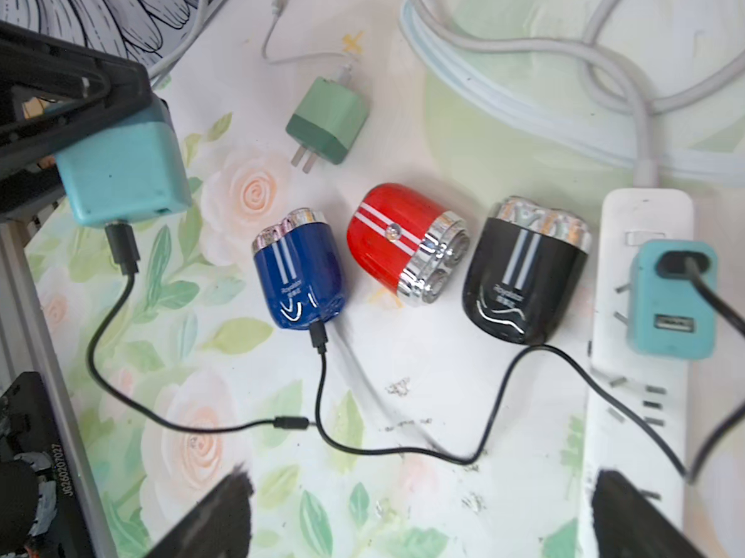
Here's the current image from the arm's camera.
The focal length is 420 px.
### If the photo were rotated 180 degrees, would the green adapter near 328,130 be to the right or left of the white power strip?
Right.

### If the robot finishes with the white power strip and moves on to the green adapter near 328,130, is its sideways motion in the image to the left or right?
Left.

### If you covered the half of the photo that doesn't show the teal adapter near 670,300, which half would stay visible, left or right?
Right.

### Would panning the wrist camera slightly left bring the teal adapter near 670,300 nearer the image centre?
No.

